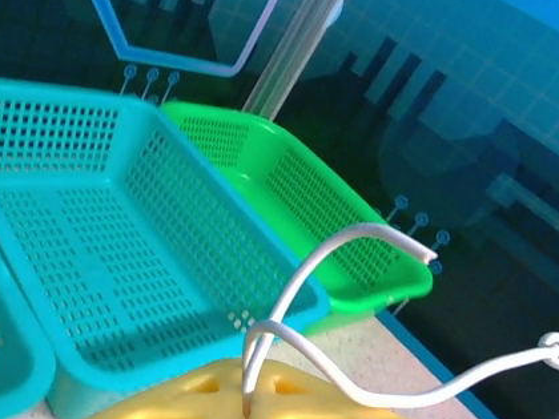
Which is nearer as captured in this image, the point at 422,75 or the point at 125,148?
the point at 125,148

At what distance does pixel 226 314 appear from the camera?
526 mm

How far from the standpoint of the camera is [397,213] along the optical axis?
2.439 ft

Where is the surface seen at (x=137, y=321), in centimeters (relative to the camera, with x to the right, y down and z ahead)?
(-13.2, 10.4, 47.5)

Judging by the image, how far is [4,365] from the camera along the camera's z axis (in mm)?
286

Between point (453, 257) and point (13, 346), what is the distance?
0.565 metres

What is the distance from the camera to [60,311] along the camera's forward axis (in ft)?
1.435

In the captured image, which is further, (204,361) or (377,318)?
(377,318)

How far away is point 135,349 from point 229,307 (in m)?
0.110

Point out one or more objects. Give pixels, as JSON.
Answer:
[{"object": "pale cable", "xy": [361, 230]}]

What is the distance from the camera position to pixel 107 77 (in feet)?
1.989

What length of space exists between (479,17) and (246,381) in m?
0.685

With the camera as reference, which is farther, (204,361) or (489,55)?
(489,55)

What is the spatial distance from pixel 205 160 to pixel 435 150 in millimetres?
319

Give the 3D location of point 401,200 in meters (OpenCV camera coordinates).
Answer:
(0.169, -0.013, 0.738)

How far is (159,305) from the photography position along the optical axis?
0.505m

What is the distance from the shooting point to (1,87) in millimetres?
480

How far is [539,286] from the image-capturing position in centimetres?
64.7
